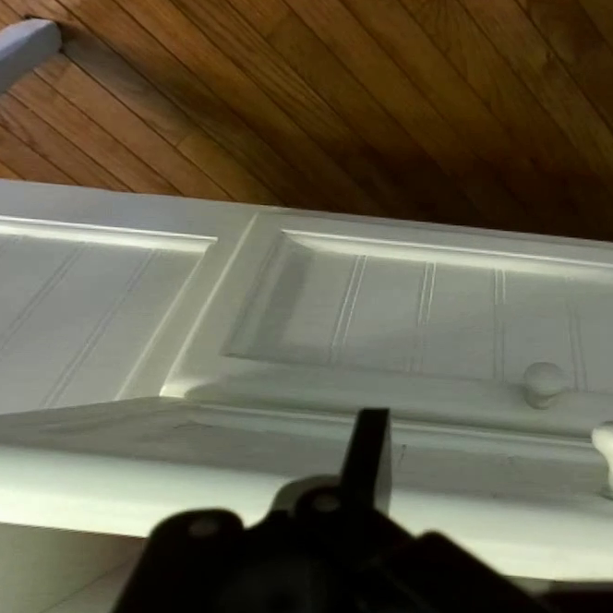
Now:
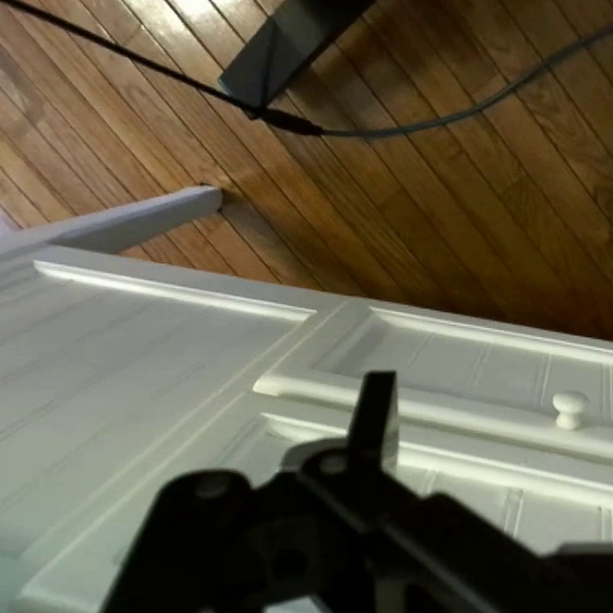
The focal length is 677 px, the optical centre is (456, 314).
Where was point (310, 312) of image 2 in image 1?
[210, 240]
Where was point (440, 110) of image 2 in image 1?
out of view
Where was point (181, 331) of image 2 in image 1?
[50, 287]
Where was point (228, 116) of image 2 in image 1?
out of view
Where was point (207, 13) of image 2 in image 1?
out of view
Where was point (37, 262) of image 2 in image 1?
out of view
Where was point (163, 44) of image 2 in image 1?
out of view
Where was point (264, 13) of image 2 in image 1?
out of view
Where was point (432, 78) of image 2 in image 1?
out of view
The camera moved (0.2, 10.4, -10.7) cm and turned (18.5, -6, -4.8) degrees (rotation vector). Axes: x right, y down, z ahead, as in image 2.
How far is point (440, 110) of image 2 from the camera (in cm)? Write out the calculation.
Match in image 1: out of view, so can't triangulate
Estimated depth ≈ 111.3 cm
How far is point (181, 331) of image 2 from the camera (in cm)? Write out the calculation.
Match in image 1: (50, 287)
Lens distortion: small
Without the rotation = (50, 287) rotated by (-18.5, 6, 4.8) degrees = (125, 475)
Disparity in y = 475 - 331 = 144 px
Pixels from centre = 475 - 314 = 161 px
Depth = (focal length × move down - pixels from centre × move ahead) / disparity = (677 × 10.4 - 161 × (-10.7)) / 144 = (7040.8 - (-1722.7)) / 144 = 8763.5 / 144 = 60.9 cm
